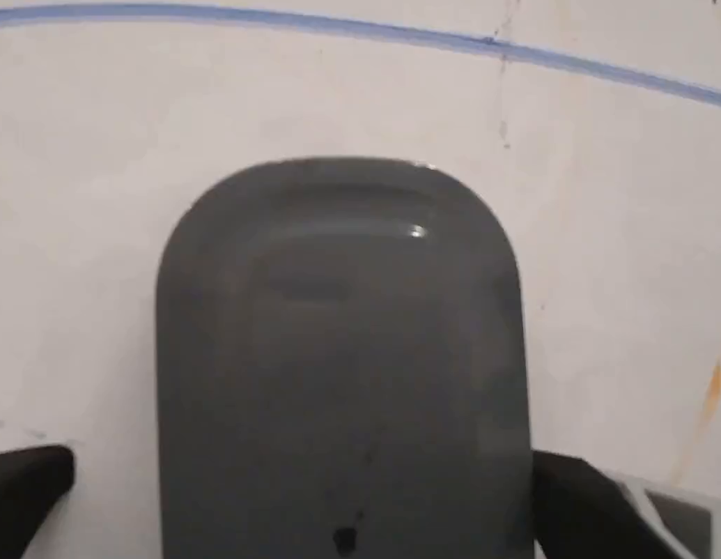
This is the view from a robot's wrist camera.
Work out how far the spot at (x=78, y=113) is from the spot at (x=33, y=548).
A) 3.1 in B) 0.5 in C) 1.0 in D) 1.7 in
A) 3.1 in
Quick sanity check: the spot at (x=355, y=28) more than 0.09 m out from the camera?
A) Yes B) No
A) Yes
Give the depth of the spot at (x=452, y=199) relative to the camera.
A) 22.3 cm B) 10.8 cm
B) 10.8 cm
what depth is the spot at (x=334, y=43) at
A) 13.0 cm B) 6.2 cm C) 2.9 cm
A) 13.0 cm
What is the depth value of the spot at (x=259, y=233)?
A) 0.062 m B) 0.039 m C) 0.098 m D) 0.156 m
C) 0.098 m
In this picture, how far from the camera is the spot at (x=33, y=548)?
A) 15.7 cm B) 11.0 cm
B) 11.0 cm
